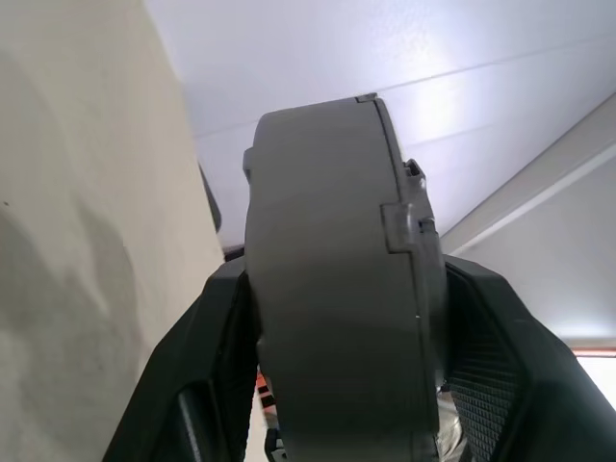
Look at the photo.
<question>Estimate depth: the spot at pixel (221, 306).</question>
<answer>Approx. 2.9 in</answer>
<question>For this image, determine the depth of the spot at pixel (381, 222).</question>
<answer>Approx. 2.9 in</answer>
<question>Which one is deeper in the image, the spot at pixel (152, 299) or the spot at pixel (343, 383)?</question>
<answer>The spot at pixel (152, 299)</answer>
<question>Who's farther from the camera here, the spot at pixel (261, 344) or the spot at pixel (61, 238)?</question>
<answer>The spot at pixel (61, 238)</answer>
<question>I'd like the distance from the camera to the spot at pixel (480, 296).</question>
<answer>Approx. 2.8 in</answer>
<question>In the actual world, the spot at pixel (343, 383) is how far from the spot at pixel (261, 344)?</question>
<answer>Approx. 0.7 in</answer>
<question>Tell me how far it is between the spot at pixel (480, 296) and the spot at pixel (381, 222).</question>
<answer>Approx. 0.9 in</answer>
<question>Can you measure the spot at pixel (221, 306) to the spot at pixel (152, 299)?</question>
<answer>Approx. 7.9 in</answer>
